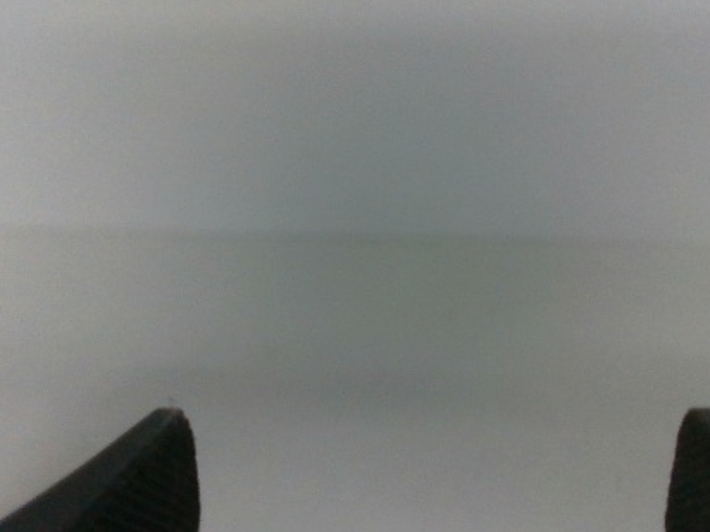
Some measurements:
Of pixel <662, 371> and pixel <326, 307>, is the latter farther from the camera?
A. Yes B. No
A
camera to pixel <691, 14> distance pls
A. 31.8 centimetres B. 19.2 centimetres C. 52.4 centimetres
C
So how far away from us is pixel <340, 140> in this picture?
A. 29.9 centimetres B. 14.4 centimetres C. 62.1 centimetres D. 7.0 centimetres
C
Tell me the distance from the viewpoint to pixel <633, 336>.
A. 54.0 centimetres B. 158.8 centimetres C. 92.6 centimetres D. 31.5 centimetres
A
What is the distance between the camera and pixel <467, 155>?
A. 61.1 centimetres B. 39.1 centimetres C. 149.2 centimetres D. 95.5 centimetres
A
How far is pixel <78, 362> from where the picture was taken?
A. 16.7 centimetres B. 30.5 centimetres C. 9.1 centimetres D. 55.7 centimetres
D
